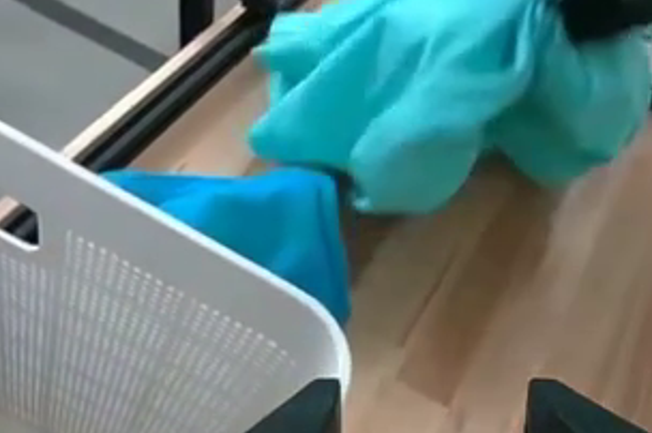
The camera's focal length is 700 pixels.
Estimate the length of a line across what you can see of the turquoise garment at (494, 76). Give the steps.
Real size ≈ 26.7 cm
Edges: (253, 124), (646, 46)
Size in pixels = √((646 - 253)² + (124 - 46)²) = 401 px
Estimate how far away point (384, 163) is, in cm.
42.2
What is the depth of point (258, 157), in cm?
51.8
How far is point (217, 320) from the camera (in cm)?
22.8
